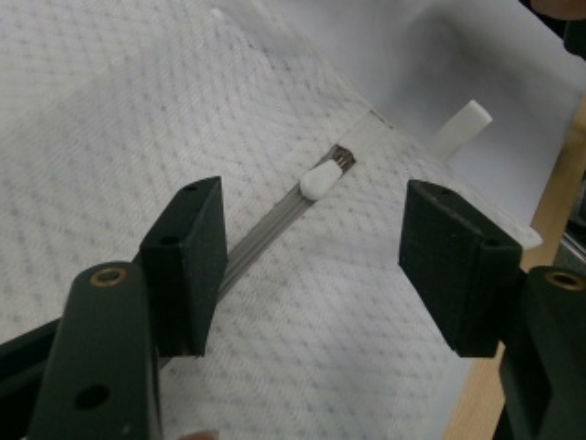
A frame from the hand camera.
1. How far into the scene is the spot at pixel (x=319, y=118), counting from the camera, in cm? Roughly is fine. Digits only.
18
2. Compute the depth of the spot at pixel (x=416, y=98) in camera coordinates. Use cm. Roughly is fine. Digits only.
20
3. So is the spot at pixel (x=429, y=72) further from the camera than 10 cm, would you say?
yep
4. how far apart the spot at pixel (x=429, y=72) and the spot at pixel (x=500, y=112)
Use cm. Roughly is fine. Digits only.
5
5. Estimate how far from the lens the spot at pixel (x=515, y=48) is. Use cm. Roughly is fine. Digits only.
25
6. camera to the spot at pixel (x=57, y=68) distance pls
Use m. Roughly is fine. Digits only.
0.14
